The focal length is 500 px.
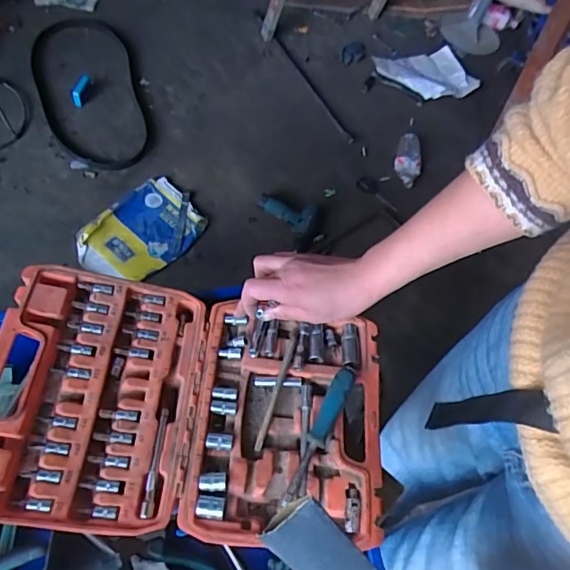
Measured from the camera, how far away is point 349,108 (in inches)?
67.44

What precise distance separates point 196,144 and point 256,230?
312 mm

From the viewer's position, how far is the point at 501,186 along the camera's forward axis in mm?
395

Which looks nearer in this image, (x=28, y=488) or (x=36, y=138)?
(x=28, y=488)

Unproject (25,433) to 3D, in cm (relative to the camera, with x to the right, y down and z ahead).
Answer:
(-23.3, 13.3, 44.8)

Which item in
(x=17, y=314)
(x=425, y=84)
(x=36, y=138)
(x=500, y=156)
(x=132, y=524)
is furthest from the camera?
(x=425, y=84)

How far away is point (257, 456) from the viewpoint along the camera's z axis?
49.8 cm

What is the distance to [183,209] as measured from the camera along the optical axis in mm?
1370

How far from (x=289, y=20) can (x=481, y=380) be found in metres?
1.58

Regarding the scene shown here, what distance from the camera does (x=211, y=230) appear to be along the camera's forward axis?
1377 millimetres

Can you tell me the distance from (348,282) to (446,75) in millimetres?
1678

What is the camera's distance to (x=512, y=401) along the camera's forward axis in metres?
0.40

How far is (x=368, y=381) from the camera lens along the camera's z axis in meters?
0.54

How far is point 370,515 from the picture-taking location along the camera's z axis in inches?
18.63

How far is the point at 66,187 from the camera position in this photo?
1.33 metres

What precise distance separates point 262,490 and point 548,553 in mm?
262

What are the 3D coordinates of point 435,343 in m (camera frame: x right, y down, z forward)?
(0.396, 0.154, 1.313)

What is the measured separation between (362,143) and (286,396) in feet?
4.25

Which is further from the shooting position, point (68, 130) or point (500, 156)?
point (68, 130)

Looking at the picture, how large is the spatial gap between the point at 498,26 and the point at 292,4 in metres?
0.93

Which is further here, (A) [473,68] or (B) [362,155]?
(A) [473,68]

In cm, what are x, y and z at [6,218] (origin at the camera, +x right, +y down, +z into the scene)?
(-69.8, -16.7, 125.4)

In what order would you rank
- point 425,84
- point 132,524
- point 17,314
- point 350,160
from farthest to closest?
point 425,84 > point 350,160 > point 17,314 > point 132,524
